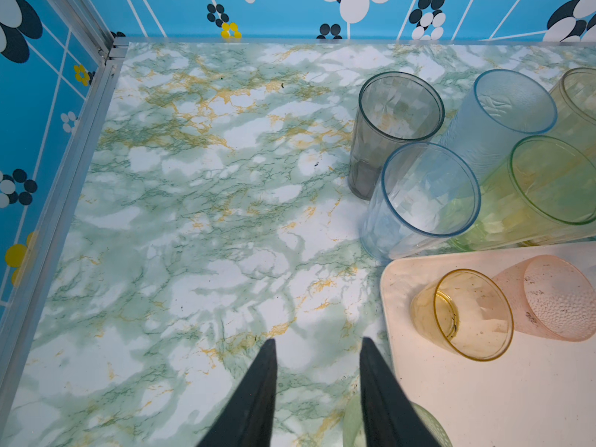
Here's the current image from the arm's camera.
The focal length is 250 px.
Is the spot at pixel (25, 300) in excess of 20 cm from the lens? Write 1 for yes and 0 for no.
1
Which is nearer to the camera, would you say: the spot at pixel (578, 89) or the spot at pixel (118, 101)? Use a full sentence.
Between the spot at pixel (578, 89) and the spot at pixel (118, 101), the one that comes first in depth is the spot at pixel (578, 89).
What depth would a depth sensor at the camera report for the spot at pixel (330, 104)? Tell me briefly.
The spot at pixel (330, 104) sits 40.6 cm from the camera.
